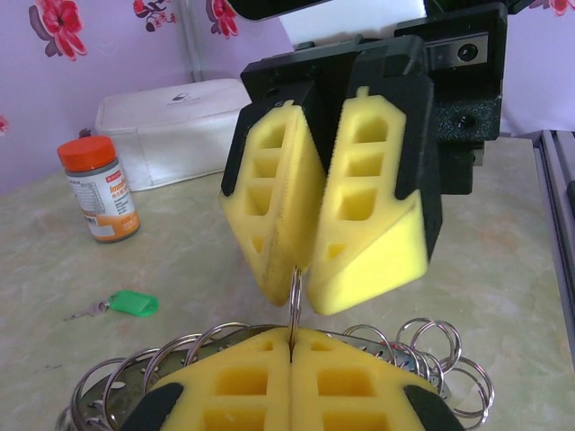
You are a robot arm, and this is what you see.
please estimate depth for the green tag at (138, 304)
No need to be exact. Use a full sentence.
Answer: The distance from the camera to the green tag at (138, 304) is 30 centimetres.
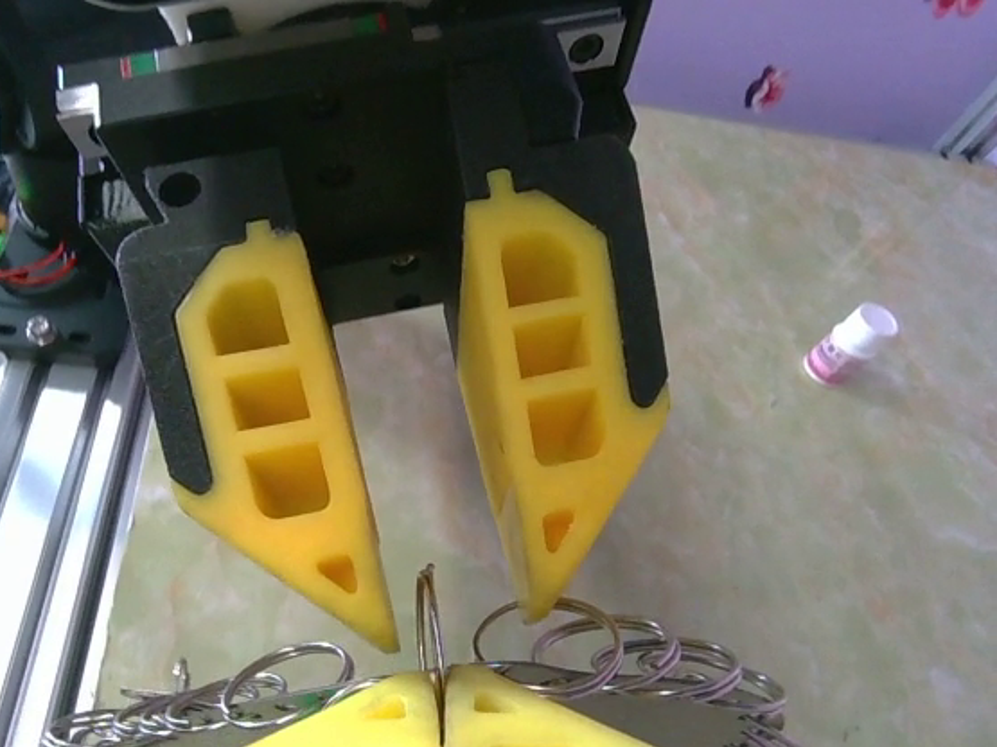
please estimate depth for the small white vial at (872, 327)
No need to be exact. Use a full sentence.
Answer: The distance from the camera to the small white vial at (872, 327) is 41 centimetres.
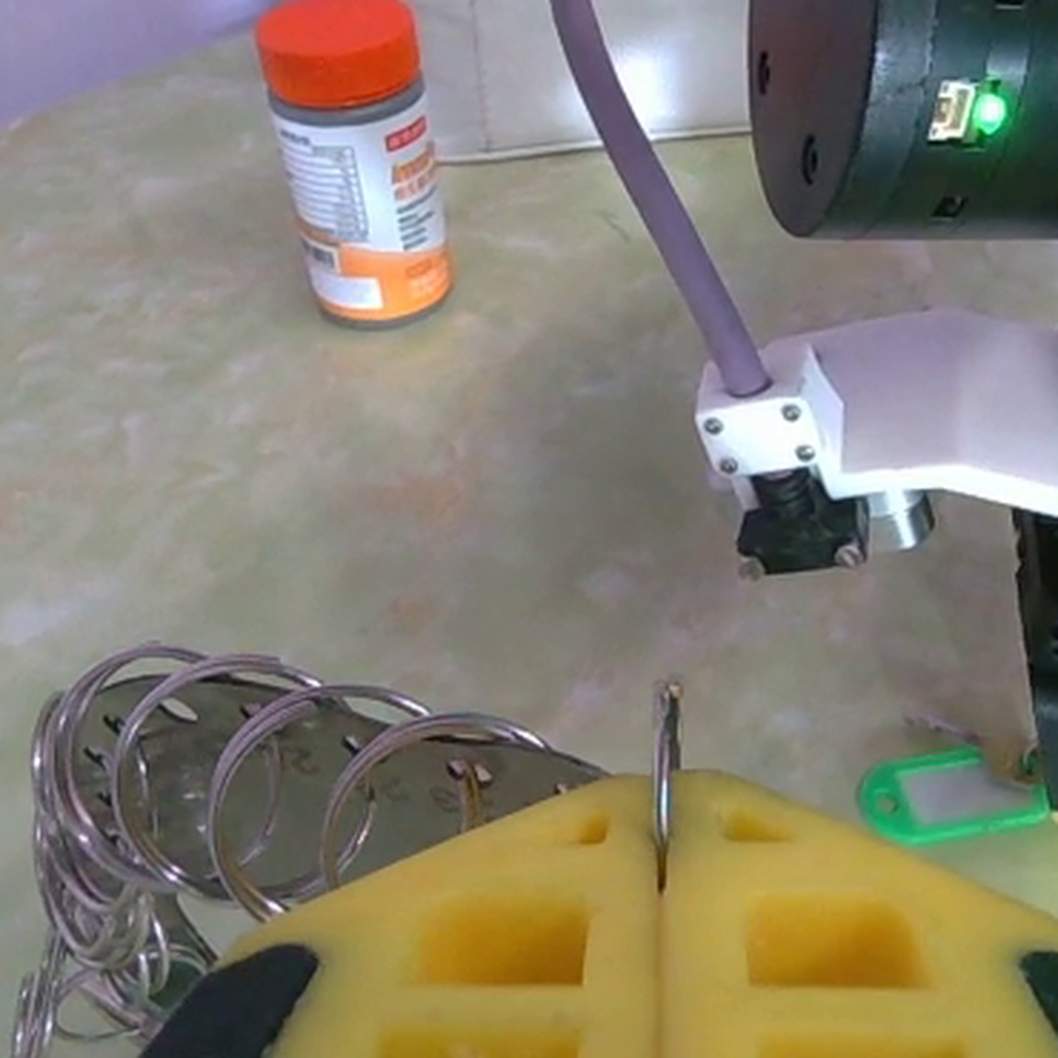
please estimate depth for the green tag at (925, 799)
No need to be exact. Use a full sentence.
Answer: The distance from the camera to the green tag at (925, 799) is 27 centimetres.
